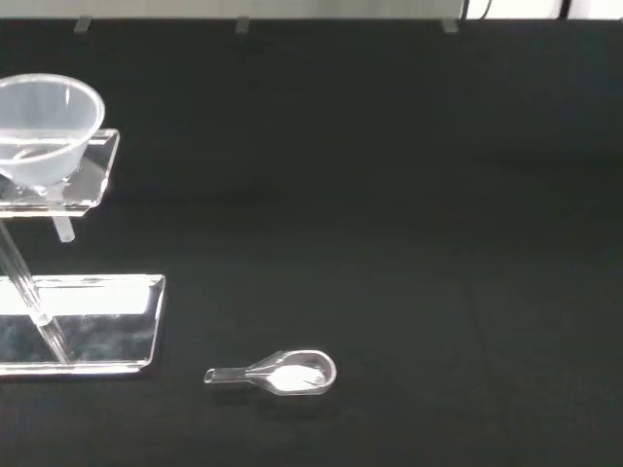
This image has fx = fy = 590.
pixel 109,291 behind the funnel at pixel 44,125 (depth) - 140 millimeters
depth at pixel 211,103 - 757 millimeters
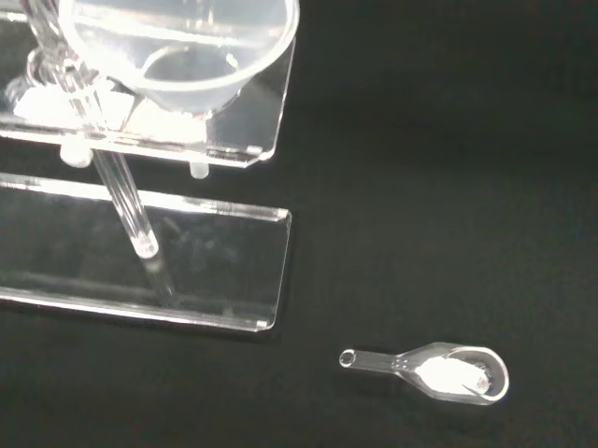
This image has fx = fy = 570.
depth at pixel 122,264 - 410 millimeters
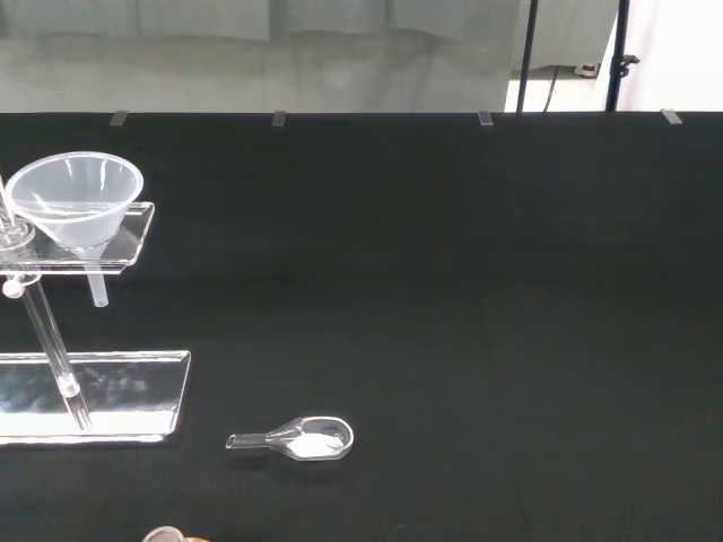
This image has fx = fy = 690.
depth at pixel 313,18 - 1342 millimeters
